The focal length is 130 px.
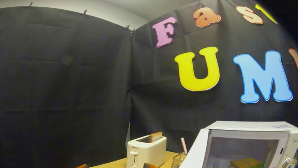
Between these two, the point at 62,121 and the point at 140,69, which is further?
the point at 140,69

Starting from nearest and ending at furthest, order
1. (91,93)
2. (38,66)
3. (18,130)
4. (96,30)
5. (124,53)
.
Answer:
(18,130) → (38,66) → (91,93) → (96,30) → (124,53)

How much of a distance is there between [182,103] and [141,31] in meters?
0.938

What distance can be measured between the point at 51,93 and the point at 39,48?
0.400 metres

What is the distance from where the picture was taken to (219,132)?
35.2 centimetres

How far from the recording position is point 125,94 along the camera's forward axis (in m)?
1.109

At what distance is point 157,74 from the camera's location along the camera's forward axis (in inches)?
40.58

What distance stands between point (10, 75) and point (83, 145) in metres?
0.774

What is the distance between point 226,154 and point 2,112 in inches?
46.34

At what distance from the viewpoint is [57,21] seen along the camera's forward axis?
80.6cm

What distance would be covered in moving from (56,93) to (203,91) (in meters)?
0.923

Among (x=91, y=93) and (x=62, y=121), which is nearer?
(x=62, y=121)

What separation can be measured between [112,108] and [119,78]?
0.301 metres

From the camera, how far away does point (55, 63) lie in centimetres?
74.6

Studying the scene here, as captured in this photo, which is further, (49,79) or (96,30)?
(96,30)

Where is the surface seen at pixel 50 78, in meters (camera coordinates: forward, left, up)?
(0.701, 0.626, 0.084)

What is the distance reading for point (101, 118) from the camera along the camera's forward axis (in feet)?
2.961

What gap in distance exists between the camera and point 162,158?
561mm

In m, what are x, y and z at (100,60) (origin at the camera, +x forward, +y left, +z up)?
(1.011, 0.377, 0.227)

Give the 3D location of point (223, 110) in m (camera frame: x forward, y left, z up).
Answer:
(0.652, -0.423, -0.132)

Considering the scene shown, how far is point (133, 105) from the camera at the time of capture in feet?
3.701

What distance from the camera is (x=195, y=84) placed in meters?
0.805

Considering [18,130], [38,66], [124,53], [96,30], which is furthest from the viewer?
[124,53]
